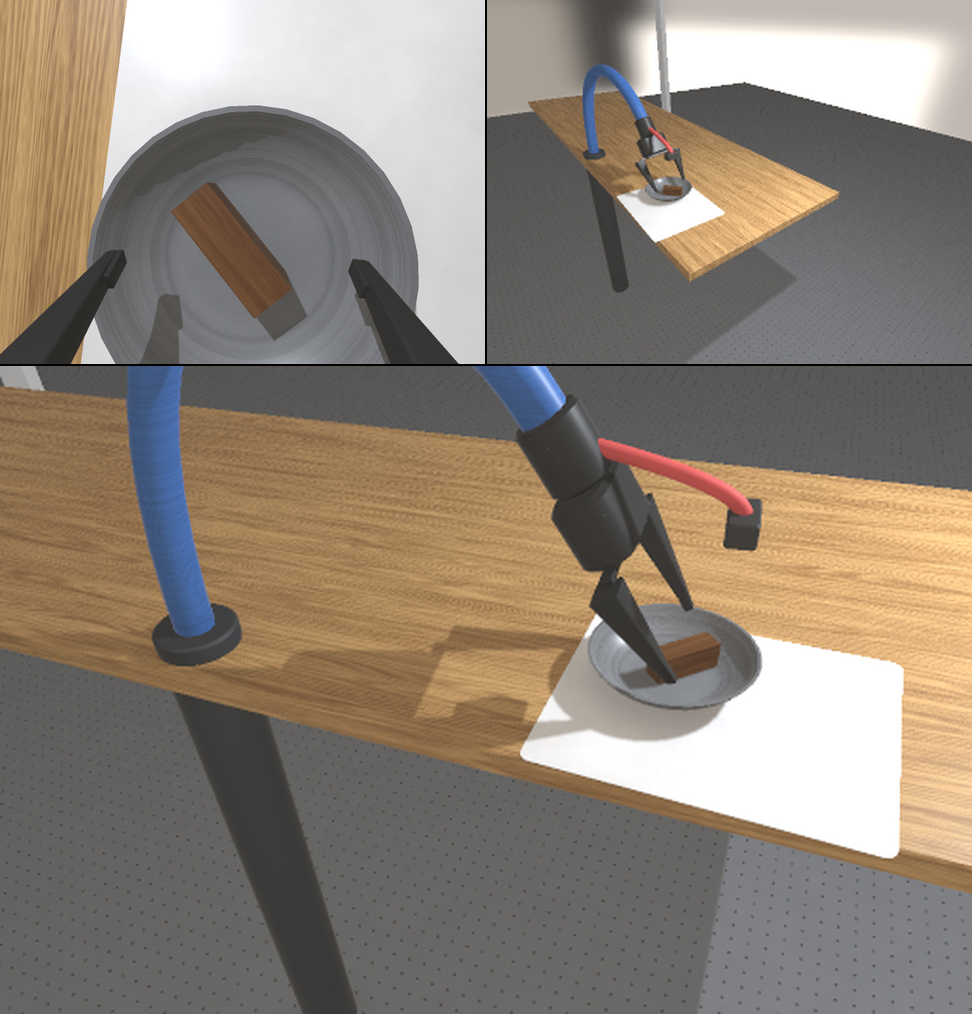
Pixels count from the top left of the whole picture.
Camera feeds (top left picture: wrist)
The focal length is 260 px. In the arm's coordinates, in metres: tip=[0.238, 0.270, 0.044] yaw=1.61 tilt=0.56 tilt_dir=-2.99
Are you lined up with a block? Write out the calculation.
Block: at (232, 248)
Spot straight below the gripper: (239, 256)
Error right in the image ≈ -0.004 m
Error up in the image ≈ 0.004 m
Image right, in the arm's axes = (cos(yaw), sin(yaw)) = (cos(1.61), sin(1.61)) = (-0.039, 0.999)
Image up, in the arm's axes = (-sin(yaw), cos(yaw)) = (-0.999, -0.039)
Move = error right * image right + error up * image up = -0.004 * (-0.039, 0.999) + 0.004 * (-0.999, -0.039) = (-0.004, -0.004) m
Goal = tip + move = (0.238, 0.270) + (-0.004, -0.004) = (0.234, 0.266) m
Distance to move = sqrt((-0.004)^2 + (-0.004)^2) = 0.006 m
Lined up (within 0.02 m)? 0.006 < 0.02, so yes
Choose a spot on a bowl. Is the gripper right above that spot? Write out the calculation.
Bowl: at (291, 212)
Spot straight below the gripper: (239, 256)
Error right in the image ≈ 0.028 m
Error up in the image ≈ 0.020 m
Image right, in the arm's axes = (cos(yaw), sin(yaw)) = (cos(1.61), sin(1.61)) = (-0.039, 0.999)
Image up, in the arm's axes = (-sin(yaw), cos(yaw)) = (-0.999, -0.039)
Move = error right * image right + error up * image up = 0.028 * (-0.039, 0.999) + 0.020 * (-0.999, -0.039) = (-0.021, 0.027) m
Goal = tip + move = (0.238, 0.270) + (-0.021, 0.027) = (0.217, 0.297) m
Distance to move = sqrt((-0.021)^2 + 0.027^2) = 0.034 m
Lined up (within 0.02 m)? 0.034 >= 0.02, so no
